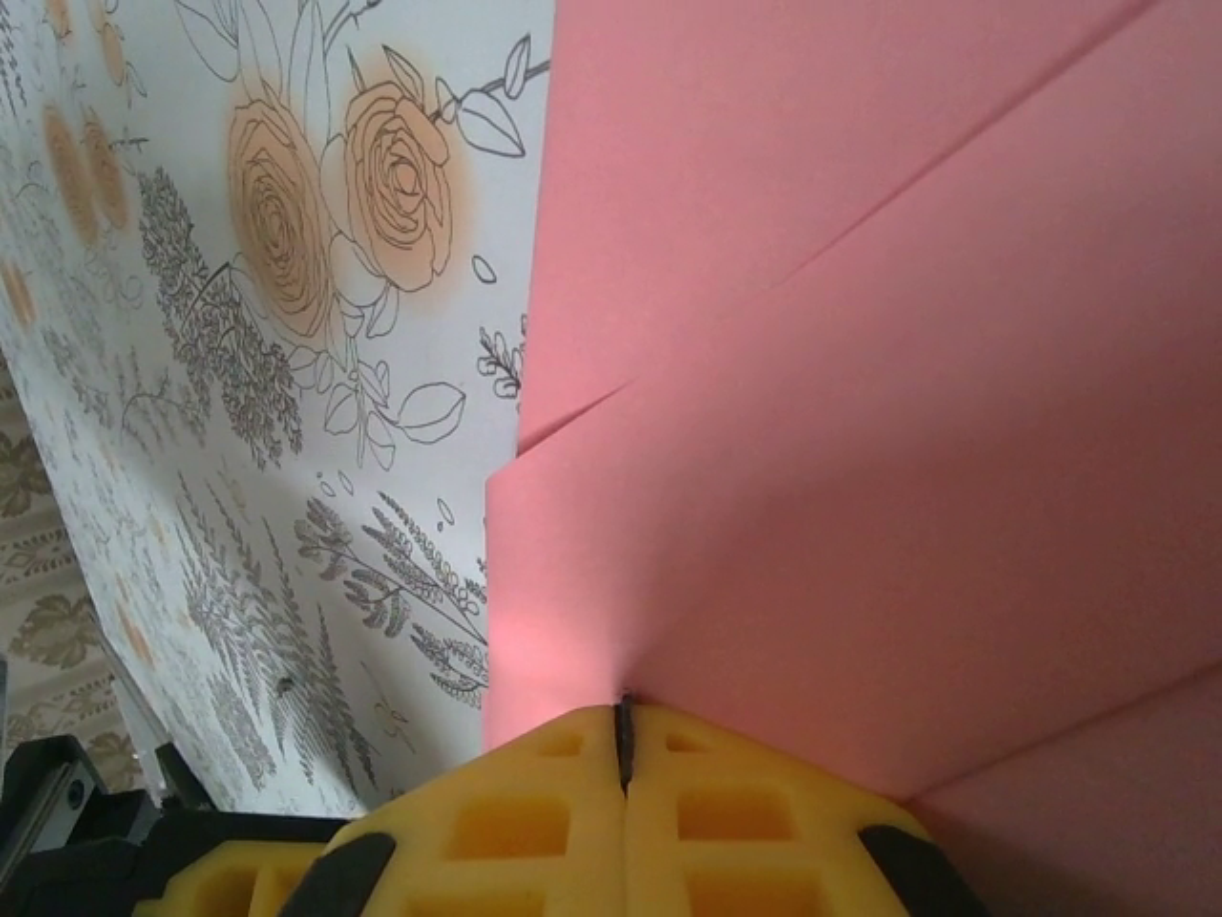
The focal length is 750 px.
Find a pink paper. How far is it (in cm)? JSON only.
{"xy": [898, 530], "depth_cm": 6.0}
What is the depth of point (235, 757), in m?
0.315
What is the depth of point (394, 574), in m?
0.135
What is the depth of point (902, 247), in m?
0.053
